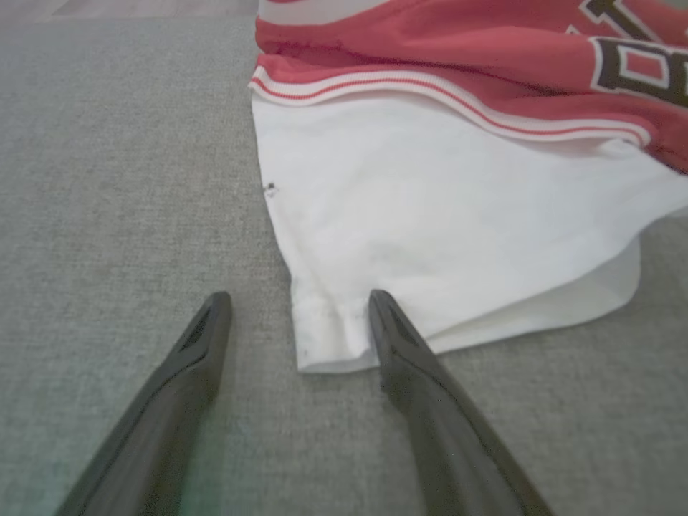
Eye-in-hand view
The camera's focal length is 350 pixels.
Operator: Is pixel (264, 43) nearer than 7.8 centimetres to the camera or not? (Y/N)
Robot: N.
Operator: From the camera, how far is pixel (411, 193), in cm? Roughly is fine.
Robot: That's 12 centimetres.
Operator: Compute the norm of the vector from pixel (24, 408) to pixel (144, 28). [cm] Roughly is fine.
Robot: approx 22 centimetres
Operator: Let me know the depth of pixel (276, 113). [cm] Roughly is fine.
Robot: It's about 15 centimetres away.
Operator: Need the closer of pixel (604, 23) and pixel (24, 408) to the camera.
Robot: Pixel (24, 408) sits closer.
